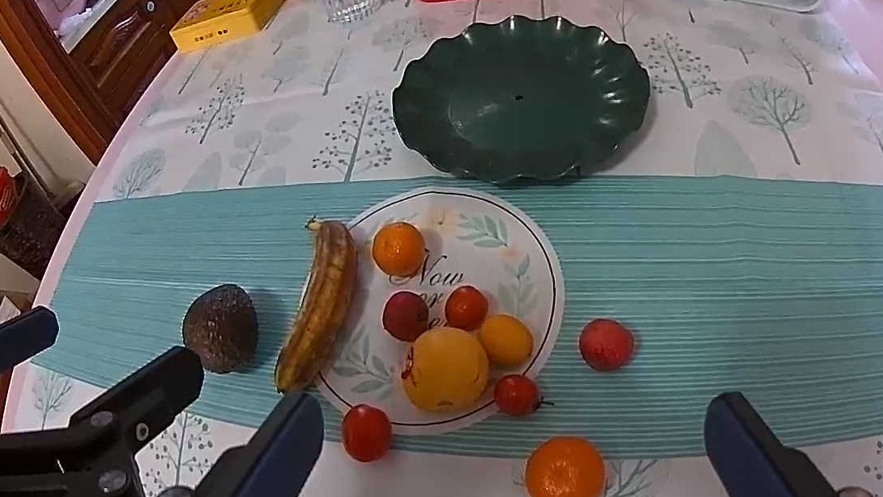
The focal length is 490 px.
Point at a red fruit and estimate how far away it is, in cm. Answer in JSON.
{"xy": [603, 340], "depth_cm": 29.8}
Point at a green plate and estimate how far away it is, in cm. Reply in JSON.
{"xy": [514, 99], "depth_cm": 45.7}
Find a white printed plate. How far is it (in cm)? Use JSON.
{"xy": [487, 244], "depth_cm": 38.0}
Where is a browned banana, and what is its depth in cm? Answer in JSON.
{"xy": [331, 285], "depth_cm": 33.4}
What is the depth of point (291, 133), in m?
0.479
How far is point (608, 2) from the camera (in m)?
0.558
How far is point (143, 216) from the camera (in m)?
0.444
